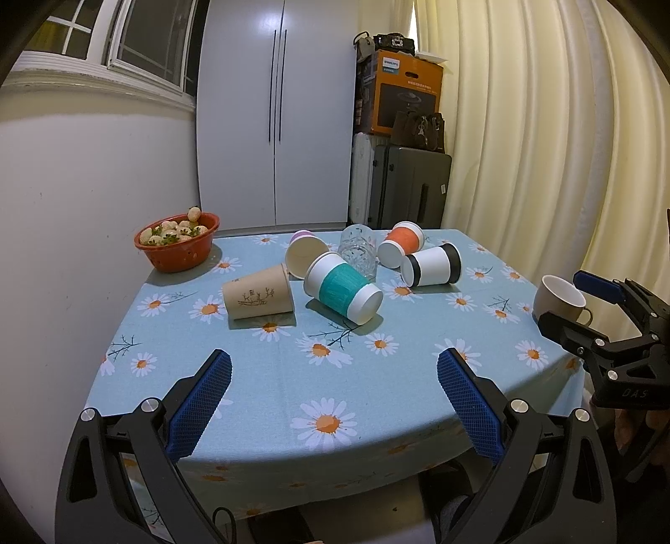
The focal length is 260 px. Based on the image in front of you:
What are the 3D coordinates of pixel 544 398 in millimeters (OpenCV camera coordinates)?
(399, 227, 335)

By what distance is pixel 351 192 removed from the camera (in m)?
1.723

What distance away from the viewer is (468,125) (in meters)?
1.027

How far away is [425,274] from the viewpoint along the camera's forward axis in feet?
1.324

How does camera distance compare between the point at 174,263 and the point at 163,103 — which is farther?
the point at 163,103

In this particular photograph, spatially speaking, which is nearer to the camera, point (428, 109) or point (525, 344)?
point (525, 344)

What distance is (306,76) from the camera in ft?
4.023

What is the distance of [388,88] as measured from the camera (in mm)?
1133

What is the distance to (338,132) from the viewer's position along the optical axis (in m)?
1.472

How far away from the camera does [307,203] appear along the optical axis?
168.0 cm

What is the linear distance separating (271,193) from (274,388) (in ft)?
5.057

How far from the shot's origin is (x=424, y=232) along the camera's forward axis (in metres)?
0.672

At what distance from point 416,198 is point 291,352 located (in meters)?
1.210

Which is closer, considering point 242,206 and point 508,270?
point 508,270

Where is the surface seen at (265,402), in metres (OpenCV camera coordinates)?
(-0.071, 0.122, 0.231)

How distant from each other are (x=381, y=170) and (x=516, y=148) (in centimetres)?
74.1

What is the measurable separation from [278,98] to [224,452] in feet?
5.543

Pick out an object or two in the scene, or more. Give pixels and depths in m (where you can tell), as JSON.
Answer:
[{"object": "beige ceramic mug", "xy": [559, 298]}, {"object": "light blue daisy-print cloth", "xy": [260, 389], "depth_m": 0.244}]
